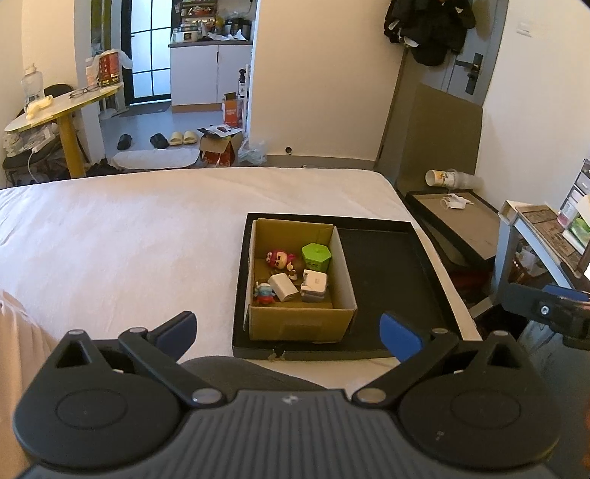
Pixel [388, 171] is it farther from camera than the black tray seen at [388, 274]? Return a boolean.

True

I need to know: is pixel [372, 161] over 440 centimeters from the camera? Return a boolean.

False

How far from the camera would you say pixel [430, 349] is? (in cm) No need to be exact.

8 centimeters.

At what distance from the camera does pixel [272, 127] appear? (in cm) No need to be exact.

165 centimeters.

